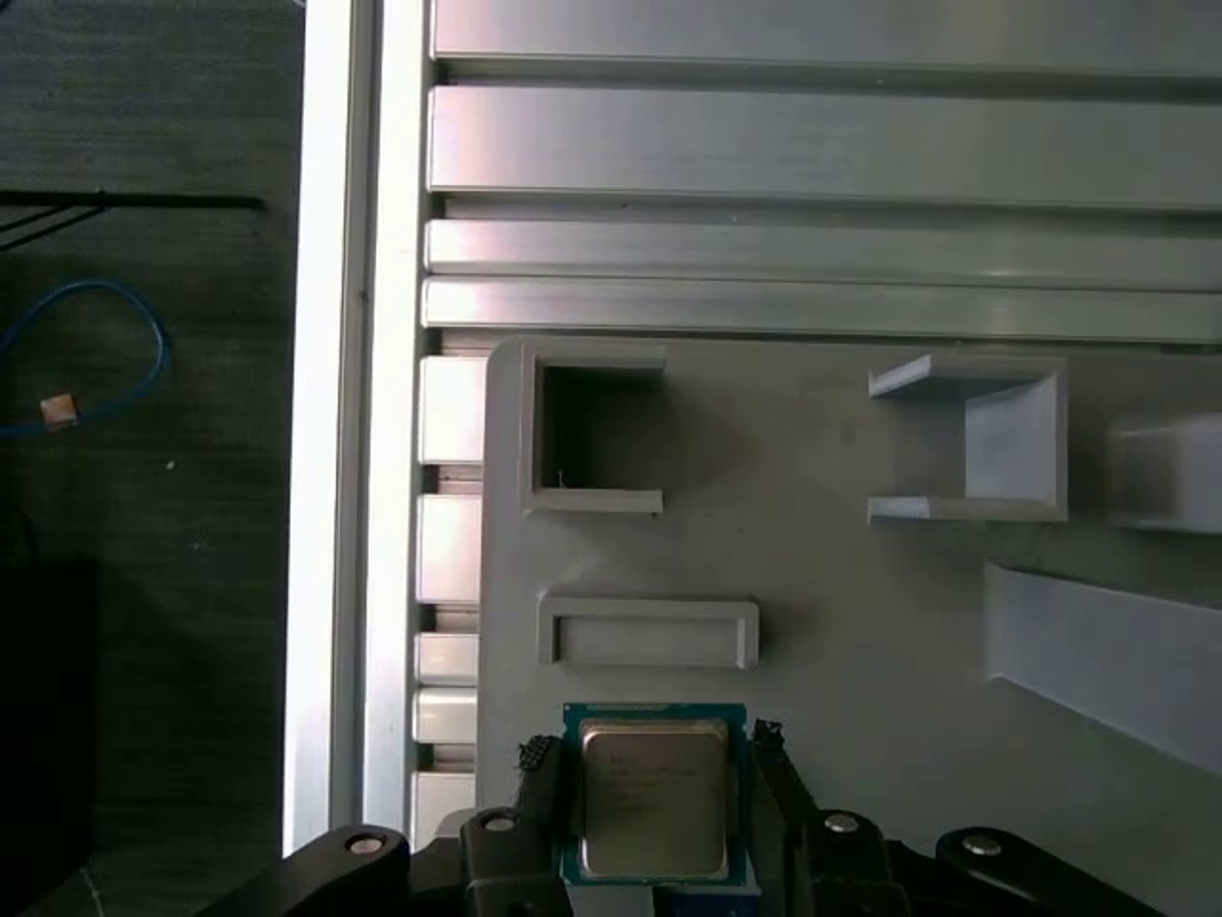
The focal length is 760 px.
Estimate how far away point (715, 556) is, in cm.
21.2
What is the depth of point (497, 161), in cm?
22.1
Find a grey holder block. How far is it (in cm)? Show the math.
Location: (1007, 400)
Edge pixels: (968, 354), (968, 518)
Size in pixels = 518 - 354 = 164 px
Physical size ≈ 3.8 cm
Depth = focal length * physical size / size in pixels = 760 * 3.8 / 164 = 17.6 cm
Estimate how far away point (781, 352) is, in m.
0.214
